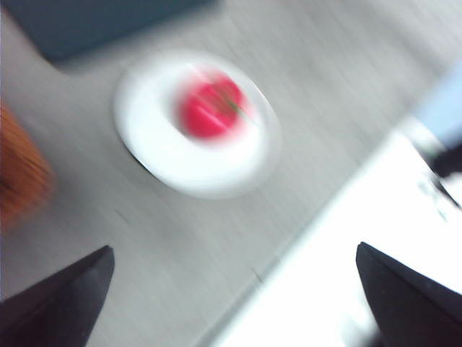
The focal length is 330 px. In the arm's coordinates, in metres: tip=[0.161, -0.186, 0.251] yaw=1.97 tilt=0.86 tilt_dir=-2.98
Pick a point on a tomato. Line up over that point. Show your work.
Tomato: pixel (208, 108)
Going straight down, the gripper lands at: (174, 307)
Error right in the image ~ 0.015 m
Error up in the image ~ 0.202 m
Image right, in the arm's axes = (cos(yaw), sin(yaw)) = (cos(1.97), sin(1.97)) = (-0.389, 0.921)
Image up, in the arm's axes = (-sin(yaw), cos(yaw)) = (-0.921, -0.389)
Move = error right * image right + error up * image up = 0.015 * (-0.389, 0.921) + 0.202 * (-0.921, -0.389) = (-0.192, -0.065) m
Target = tip + move = (0.161, -0.186) + (-0.192, -0.065) = (-0.031, -0.251) m
Length of the move = sqrt((-0.192)**2 + (-0.065)**2) = 0.203 m
Lined up already (within 0.02 m)? 0.203 >= 0.02, so no
